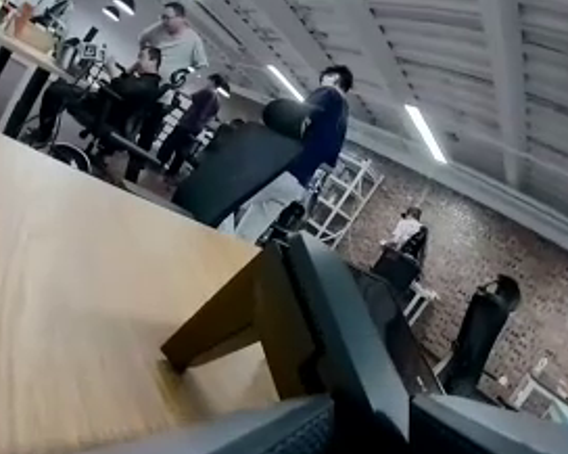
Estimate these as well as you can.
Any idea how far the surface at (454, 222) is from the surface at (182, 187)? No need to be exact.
404 cm
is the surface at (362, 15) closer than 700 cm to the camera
yes
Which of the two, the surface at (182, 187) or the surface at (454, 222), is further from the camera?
the surface at (454, 222)
